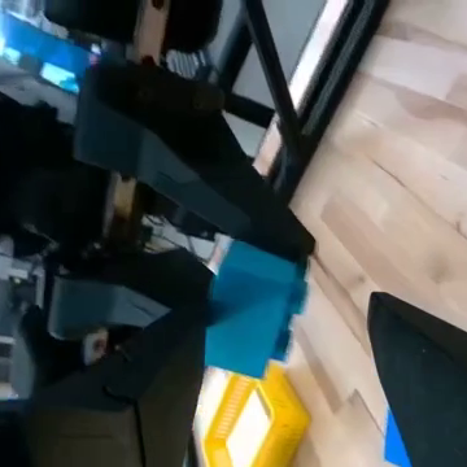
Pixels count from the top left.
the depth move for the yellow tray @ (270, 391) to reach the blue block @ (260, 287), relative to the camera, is closer
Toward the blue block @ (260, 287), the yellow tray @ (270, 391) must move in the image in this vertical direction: up.
